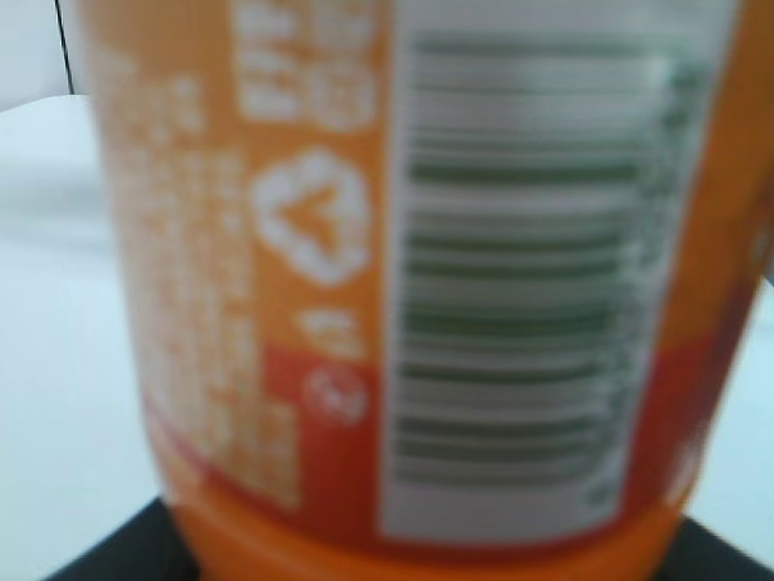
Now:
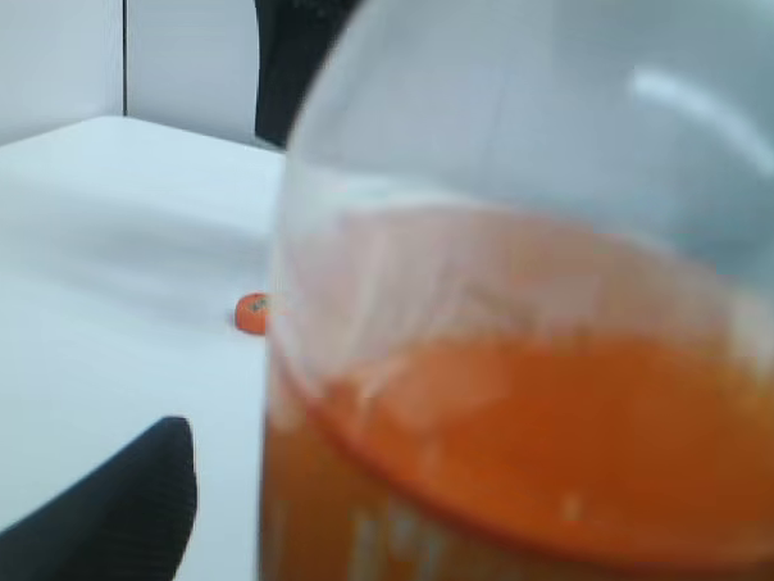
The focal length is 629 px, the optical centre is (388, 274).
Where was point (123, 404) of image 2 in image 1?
[74, 327]
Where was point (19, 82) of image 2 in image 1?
out of view
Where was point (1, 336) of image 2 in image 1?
out of view
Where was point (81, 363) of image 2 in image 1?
[26, 296]
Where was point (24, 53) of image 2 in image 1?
out of view
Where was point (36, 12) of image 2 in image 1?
out of view
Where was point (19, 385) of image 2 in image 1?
out of view
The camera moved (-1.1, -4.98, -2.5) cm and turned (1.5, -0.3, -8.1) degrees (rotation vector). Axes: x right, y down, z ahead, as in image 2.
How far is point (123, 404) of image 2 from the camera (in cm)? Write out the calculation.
In image 1: (74, 327)
Lens distortion: small
Corrected for the turn = (74, 327) rotated by (-1.5, 0.3, 8.1) degrees = (72, 299)
Parallax in y = 299 - 404 = -105 px
Pixels from centre = 299 - 274 = 25 px
Depth = (focal length * move down - pixels from centre * move ahead) / parallax = (629 * (-4.98) - 25 * (-2.5)) / (-105) = (-3132.42 - (-62.5)) / (-105) = -3069.92 / (-105) = 29.2 cm
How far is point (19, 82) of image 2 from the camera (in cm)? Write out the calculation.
In image 1: out of view, so can't triangulate
Depth: about 56.3 cm
